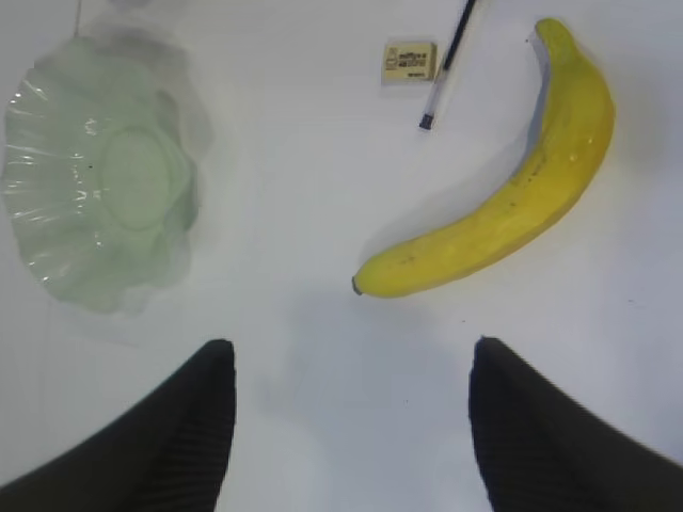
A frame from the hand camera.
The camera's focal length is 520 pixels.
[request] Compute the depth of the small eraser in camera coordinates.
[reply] About 12.9 inches.
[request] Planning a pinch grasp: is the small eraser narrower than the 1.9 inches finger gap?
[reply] Yes.
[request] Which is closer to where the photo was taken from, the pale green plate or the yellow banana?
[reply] The yellow banana.
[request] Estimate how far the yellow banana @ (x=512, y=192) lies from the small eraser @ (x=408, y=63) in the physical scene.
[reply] About 4.3 inches.
